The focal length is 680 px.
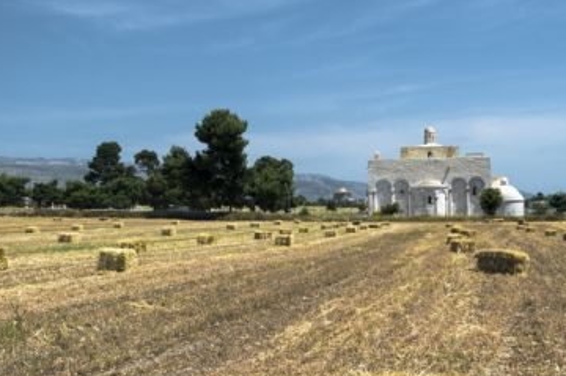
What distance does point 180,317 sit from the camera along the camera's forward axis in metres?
13.6

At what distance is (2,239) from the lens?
39122mm

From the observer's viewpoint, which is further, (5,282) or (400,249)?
(400,249)

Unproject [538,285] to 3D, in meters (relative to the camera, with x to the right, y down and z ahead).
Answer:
(6.82, 2.62, 17.35)

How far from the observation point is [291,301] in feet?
51.8

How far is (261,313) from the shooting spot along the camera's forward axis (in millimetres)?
14094

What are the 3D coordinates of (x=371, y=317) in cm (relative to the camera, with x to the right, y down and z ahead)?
(176, 255, 1319)

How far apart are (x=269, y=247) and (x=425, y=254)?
884cm

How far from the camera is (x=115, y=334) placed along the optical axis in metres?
12.0

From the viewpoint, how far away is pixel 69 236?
129ft

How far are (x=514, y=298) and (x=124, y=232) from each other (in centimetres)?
3881

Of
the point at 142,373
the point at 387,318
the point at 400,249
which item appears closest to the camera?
the point at 142,373

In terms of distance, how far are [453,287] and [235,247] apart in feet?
59.3

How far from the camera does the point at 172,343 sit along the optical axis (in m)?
11.3

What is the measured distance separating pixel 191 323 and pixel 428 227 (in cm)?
5679

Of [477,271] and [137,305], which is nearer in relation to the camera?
[137,305]

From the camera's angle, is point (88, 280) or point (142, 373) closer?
point (142, 373)

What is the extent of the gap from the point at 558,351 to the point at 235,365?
16.1 ft

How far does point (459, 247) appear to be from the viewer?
30.1 m

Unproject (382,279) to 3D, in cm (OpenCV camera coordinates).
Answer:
(293, 269, 1960)

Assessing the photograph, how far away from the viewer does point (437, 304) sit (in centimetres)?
1451

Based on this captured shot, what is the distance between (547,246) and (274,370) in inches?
1090

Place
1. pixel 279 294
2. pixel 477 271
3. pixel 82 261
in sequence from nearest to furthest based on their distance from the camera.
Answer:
1. pixel 279 294
2. pixel 477 271
3. pixel 82 261
